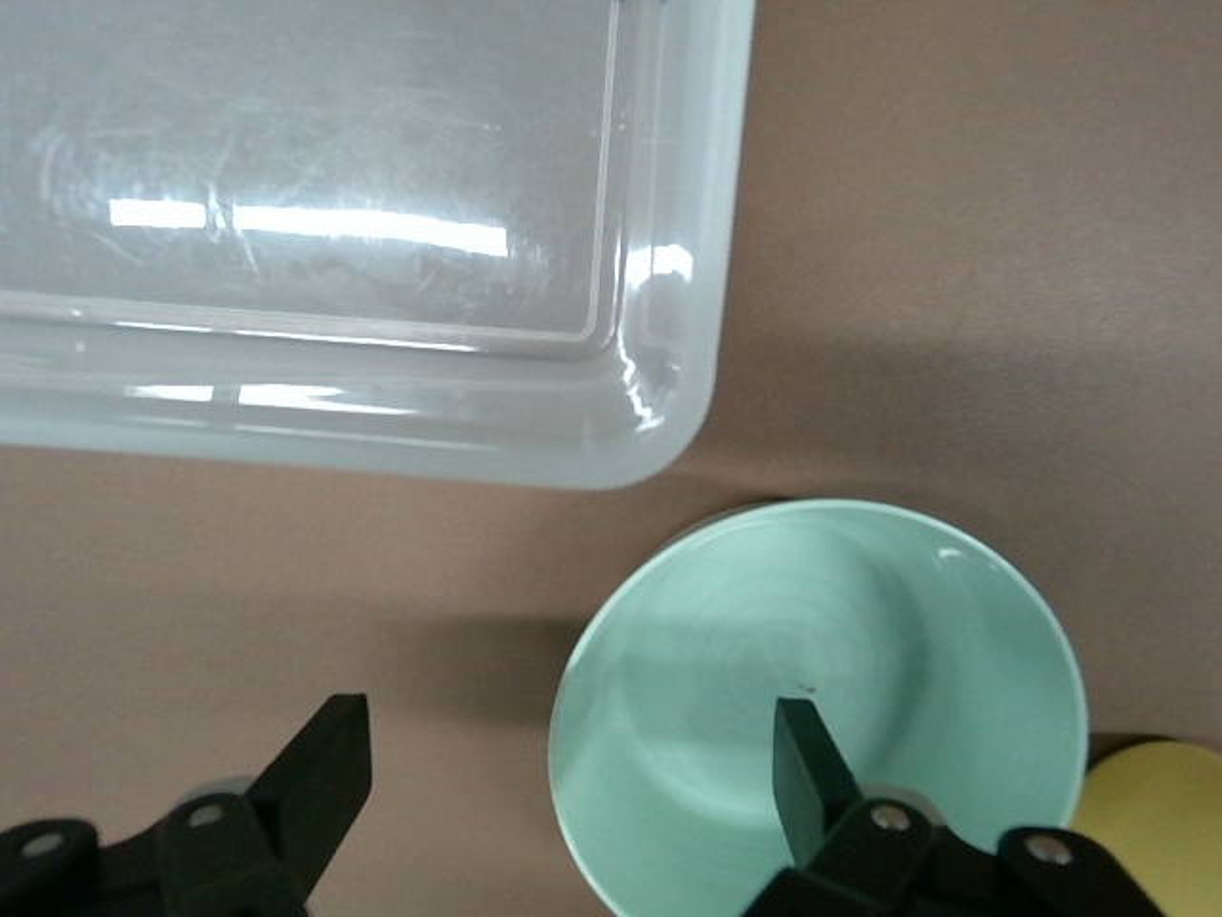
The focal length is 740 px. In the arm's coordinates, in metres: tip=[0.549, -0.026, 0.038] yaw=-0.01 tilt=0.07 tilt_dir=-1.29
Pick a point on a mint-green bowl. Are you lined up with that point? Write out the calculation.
Mint-green bowl: pixel (867, 610)
Going straight down, the gripper lands at: (571, 736)
Gap right in the picture ≈ 0.078 m
Gap up in the picture ≈ 0.017 m
Picture right, in the arm's axes = (cos(yaw), sin(yaw)) = (cos(-0.01), sin(-0.01)) = (1.000, -0.010)
Picture up, in the arm's axes = (-sin(yaw), cos(yaw)) = (0.010, 1.000)
Move = gap right · picture right + gap up · picture up = 0.078 · (1.000, -0.010) + 0.017 · (0.010, 1.000) = (0.078, 0.016) m
Goal = tip + move = (0.549, -0.026) + (0.078, 0.016) = (0.627, -0.010) m
Length of the move = √(0.078² + 0.016²) = 0.080 m
Lined up (within 0.02 m)? 0.080 ≥ 0.02, so no
